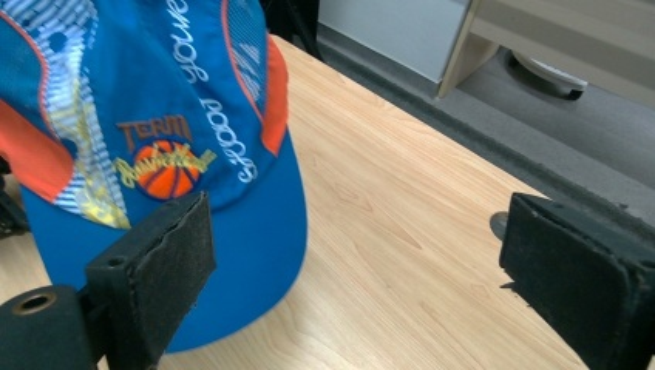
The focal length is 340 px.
camera proximity the wooden table at pixel (402, 232) vs point (269, 25): wooden table at pixel (402, 232)
the wooden table at pixel (402, 232)–point (39, 97) distance (millimetres): 339
point (433, 76)–point (169, 57) distance (millimetres): 1520
closest between point (334, 119) and point (433, 76): point (334, 119)
point (39, 97) depth (from camera) (millimetres): 162
depth at point (169, 57) (millimetres): 163
depth difference (point (610, 53) farther than point (405, 270)) (millimetres): 701
